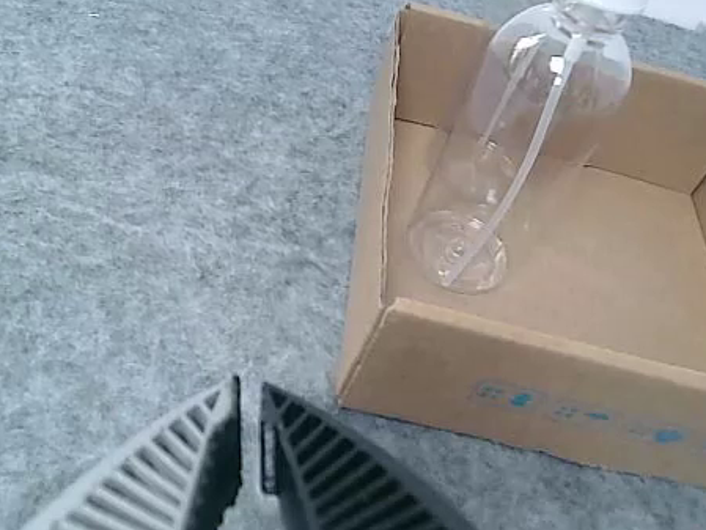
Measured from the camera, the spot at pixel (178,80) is 0.385m away.
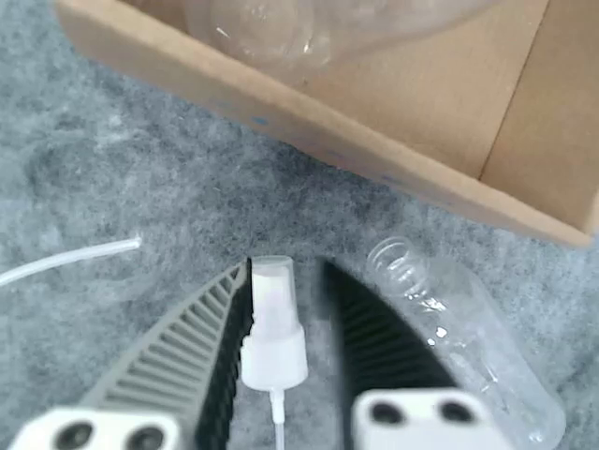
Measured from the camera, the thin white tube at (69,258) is 0.117m away.
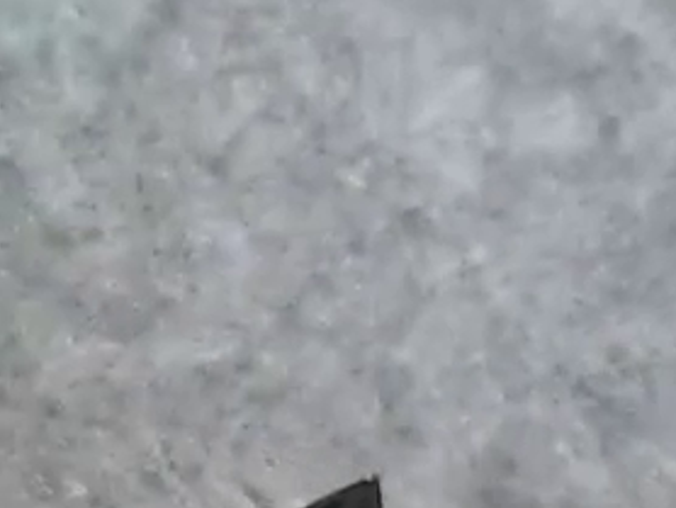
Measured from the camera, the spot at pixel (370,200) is 0.131m away.
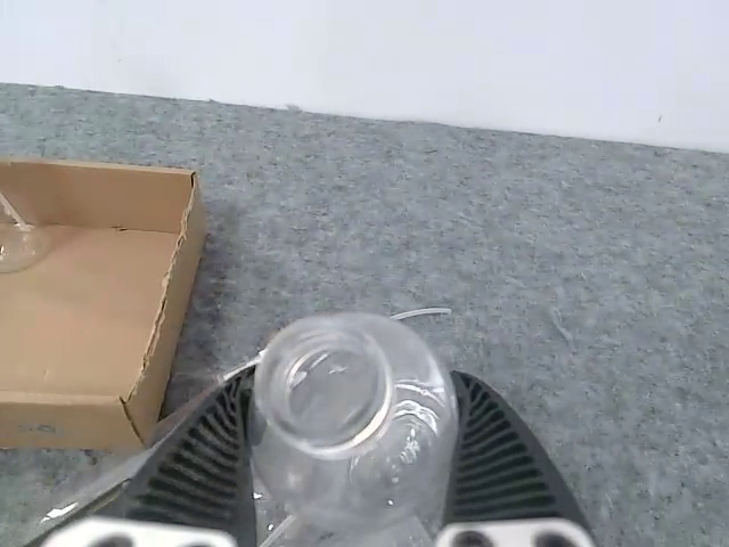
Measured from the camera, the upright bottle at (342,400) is 0.109m away.
